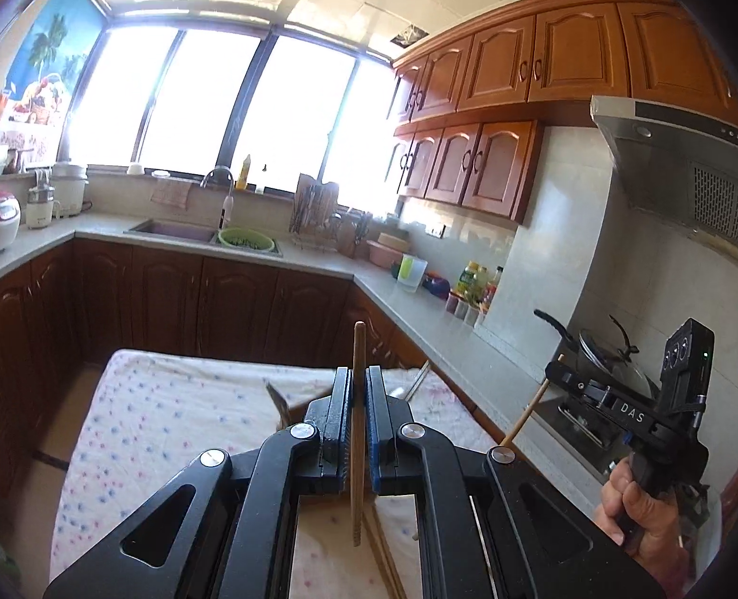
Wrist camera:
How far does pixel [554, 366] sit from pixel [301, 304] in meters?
1.275 m.
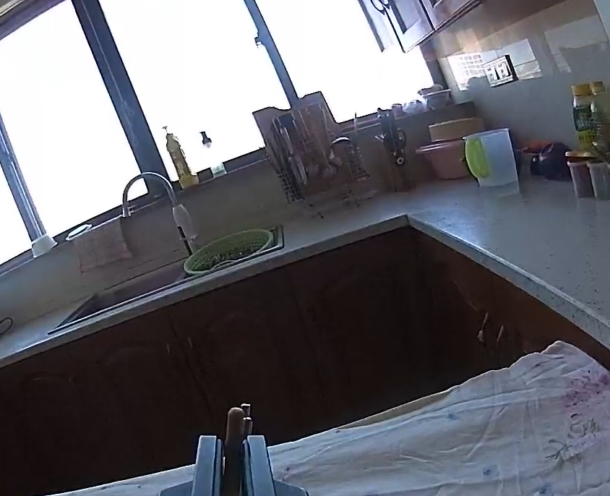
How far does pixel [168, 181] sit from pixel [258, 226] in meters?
0.380 m.
